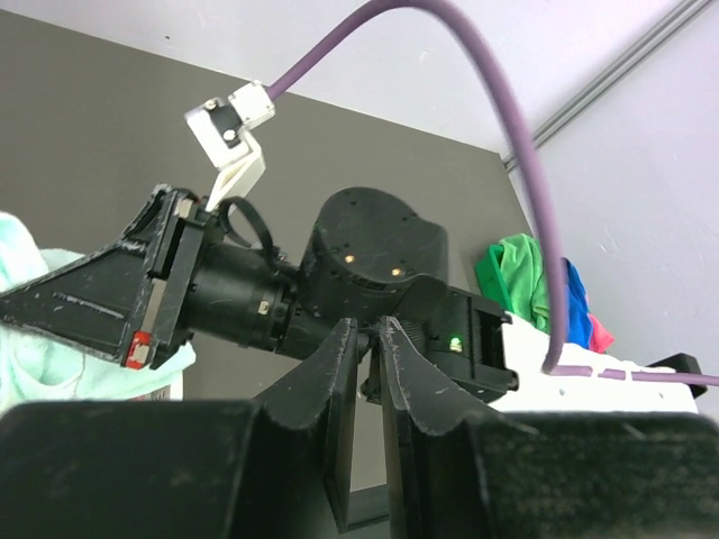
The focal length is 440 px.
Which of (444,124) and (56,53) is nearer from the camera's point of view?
(56,53)

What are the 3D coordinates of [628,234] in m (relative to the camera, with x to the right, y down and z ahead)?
(0.561, -0.077, 0.926)

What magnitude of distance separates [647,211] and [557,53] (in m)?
0.376

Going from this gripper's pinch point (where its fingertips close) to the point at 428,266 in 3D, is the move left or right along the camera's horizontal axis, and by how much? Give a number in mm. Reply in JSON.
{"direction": "right", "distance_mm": 29}

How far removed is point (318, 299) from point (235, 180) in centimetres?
8.9

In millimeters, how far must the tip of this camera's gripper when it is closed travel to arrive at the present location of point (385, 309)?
74

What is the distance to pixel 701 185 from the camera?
81.8 cm

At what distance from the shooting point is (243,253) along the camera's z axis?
0.261 metres

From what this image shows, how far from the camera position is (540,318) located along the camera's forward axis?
80.9 cm

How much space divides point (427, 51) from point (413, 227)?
738mm

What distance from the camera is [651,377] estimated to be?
324mm

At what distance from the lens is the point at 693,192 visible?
32.59 inches

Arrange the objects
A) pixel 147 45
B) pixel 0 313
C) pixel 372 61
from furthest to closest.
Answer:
pixel 372 61 → pixel 147 45 → pixel 0 313

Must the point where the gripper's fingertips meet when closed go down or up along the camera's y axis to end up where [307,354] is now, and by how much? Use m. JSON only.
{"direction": "down", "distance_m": 0.030}

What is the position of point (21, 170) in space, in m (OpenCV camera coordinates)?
(-0.422, -0.123, 0.533)

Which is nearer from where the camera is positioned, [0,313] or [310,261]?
[310,261]

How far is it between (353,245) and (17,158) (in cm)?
55.5

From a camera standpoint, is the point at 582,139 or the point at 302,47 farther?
the point at 582,139

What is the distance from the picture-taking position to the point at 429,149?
39.62 inches

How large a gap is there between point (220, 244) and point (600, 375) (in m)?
0.270

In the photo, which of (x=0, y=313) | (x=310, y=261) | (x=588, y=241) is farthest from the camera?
(x=588, y=241)

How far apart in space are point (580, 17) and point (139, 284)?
3.060ft

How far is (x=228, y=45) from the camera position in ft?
2.436

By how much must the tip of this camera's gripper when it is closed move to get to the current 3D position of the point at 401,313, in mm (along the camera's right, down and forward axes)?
(18, 4, 82)

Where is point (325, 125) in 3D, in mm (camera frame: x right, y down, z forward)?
(-79, -286, 862)

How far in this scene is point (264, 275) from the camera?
254 mm

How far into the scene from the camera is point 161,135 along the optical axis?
659mm
